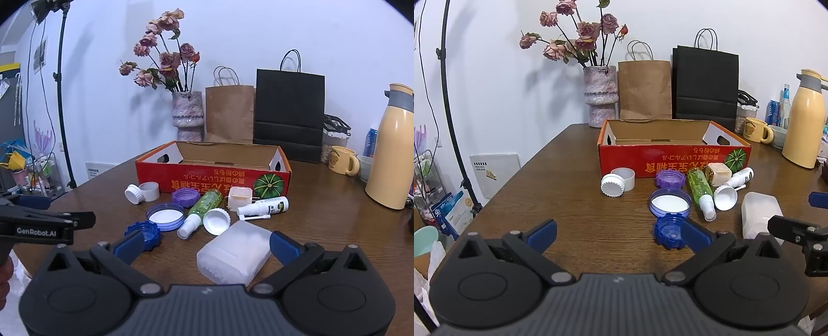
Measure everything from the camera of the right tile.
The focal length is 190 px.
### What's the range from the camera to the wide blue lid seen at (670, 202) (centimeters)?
31.1

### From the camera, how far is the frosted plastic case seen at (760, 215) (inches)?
8.2

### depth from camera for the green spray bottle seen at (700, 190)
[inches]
11.7

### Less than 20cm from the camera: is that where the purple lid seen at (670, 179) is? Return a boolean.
False

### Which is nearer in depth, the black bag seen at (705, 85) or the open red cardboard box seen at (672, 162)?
open red cardboard box

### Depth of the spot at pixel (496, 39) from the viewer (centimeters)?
68.4

